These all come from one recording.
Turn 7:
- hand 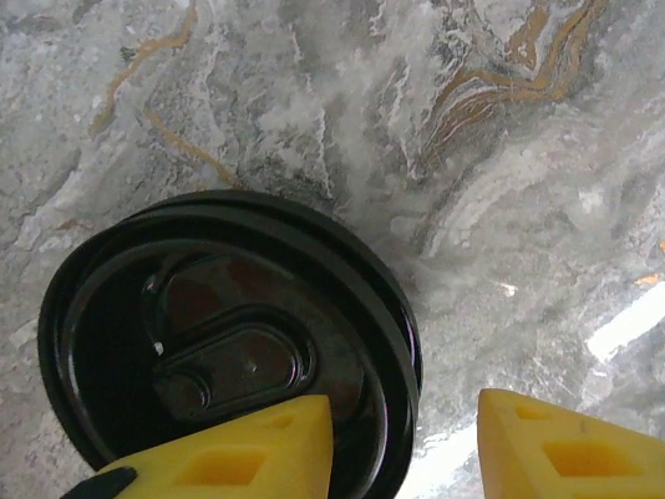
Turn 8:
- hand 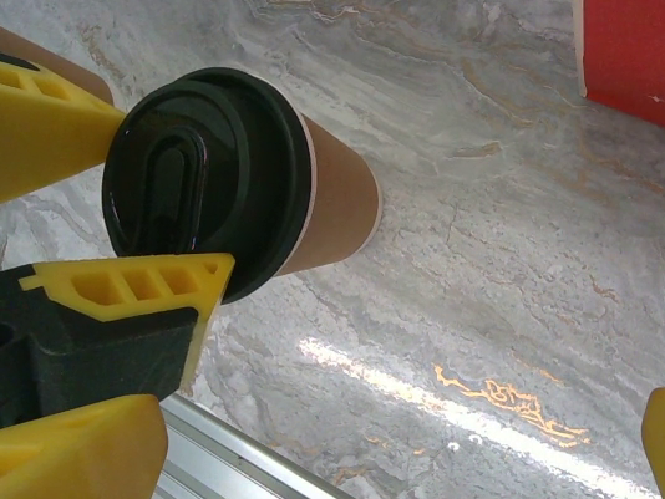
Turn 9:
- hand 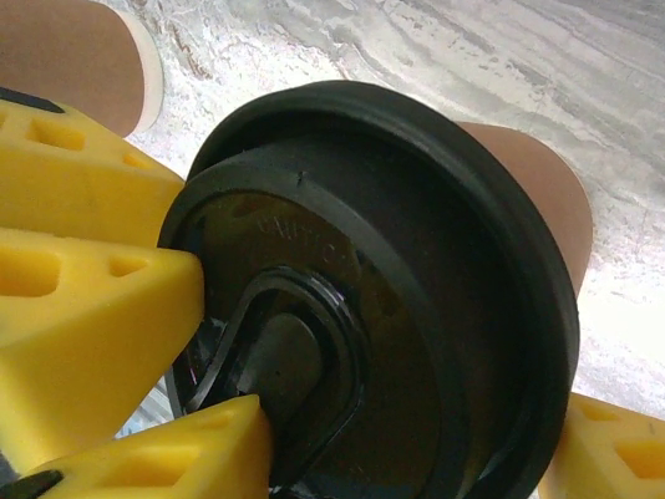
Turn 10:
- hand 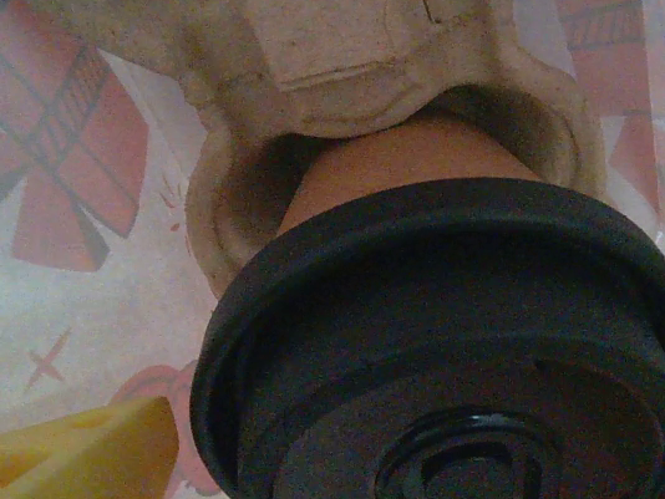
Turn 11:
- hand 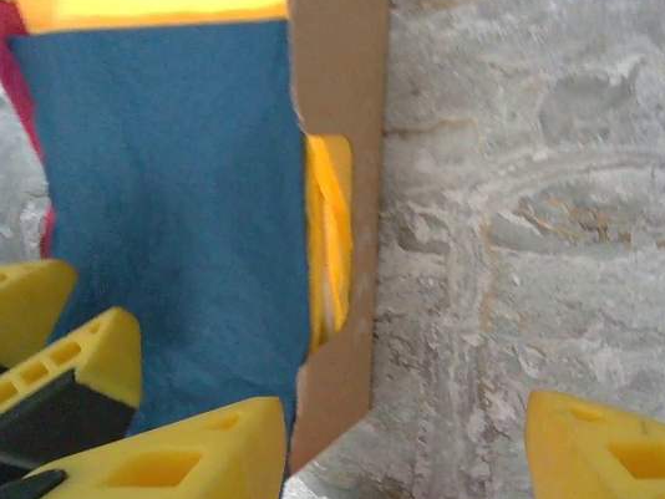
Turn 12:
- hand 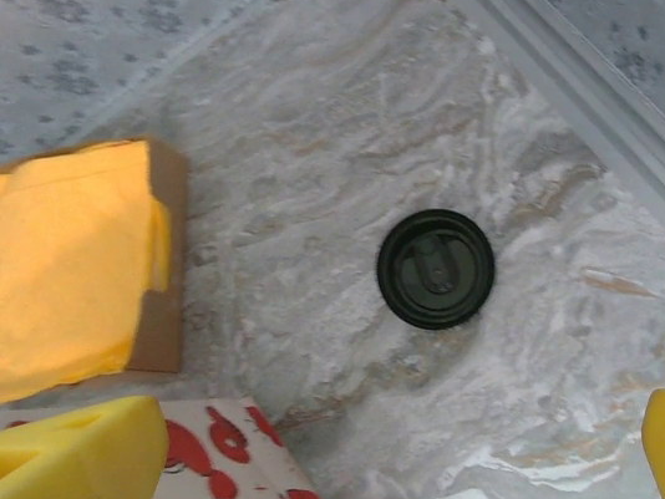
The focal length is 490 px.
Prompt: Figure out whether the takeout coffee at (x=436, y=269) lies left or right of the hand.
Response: right

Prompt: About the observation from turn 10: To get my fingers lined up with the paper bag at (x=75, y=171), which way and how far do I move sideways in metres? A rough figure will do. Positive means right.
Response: -0.11

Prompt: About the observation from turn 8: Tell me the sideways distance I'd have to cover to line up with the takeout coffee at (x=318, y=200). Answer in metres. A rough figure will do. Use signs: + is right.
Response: -0.03

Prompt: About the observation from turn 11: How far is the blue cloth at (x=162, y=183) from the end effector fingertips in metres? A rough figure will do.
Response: 0.17

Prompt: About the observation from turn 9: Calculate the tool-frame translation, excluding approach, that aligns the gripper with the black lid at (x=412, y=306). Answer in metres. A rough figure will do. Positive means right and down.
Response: (+0.00, -0.03)

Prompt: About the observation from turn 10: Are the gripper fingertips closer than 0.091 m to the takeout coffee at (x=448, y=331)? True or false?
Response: True

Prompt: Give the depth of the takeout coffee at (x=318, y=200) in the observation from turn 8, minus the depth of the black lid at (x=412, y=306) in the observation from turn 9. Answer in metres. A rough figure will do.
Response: 0.11

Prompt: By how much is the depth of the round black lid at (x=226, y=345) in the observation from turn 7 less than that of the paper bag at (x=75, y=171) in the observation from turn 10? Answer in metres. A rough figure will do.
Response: 0.04

